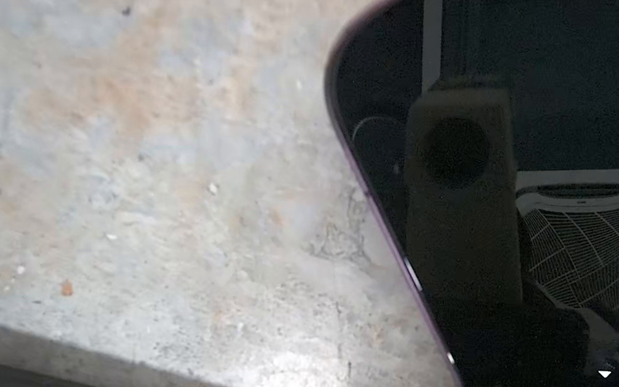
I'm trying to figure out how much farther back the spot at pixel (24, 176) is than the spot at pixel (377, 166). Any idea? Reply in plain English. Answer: The spot at pixel (24, 176) is farther by 0.035 meters.
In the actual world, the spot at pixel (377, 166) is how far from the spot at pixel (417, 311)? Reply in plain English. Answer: Roughly 0.031 meters in a straight line.
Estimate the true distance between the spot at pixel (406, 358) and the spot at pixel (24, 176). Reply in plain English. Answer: That's roughly 0.094 meters.
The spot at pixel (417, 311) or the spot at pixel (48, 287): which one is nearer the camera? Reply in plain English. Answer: The spot at pixel (417, 311) is closer to the camera.
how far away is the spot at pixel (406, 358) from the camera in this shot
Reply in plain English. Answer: It's roughly 0.088 meters from the lens.
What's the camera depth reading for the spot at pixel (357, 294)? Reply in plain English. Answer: It's roughly 0.090 meters from the lens.
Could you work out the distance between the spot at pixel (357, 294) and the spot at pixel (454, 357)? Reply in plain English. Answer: They're about 0.025 meters apart.
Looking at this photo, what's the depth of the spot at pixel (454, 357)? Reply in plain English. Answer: About 0.076 meters from the camera.
